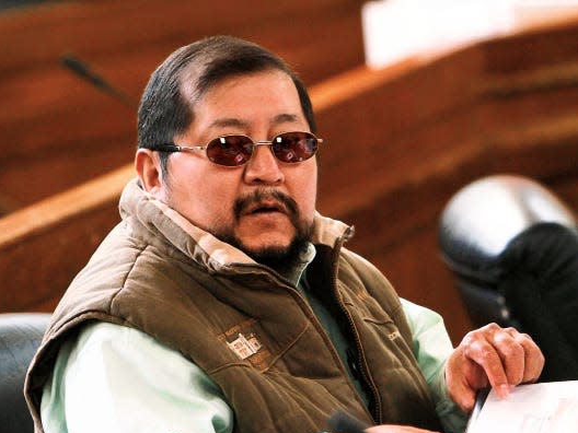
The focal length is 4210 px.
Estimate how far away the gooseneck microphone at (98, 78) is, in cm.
503.0
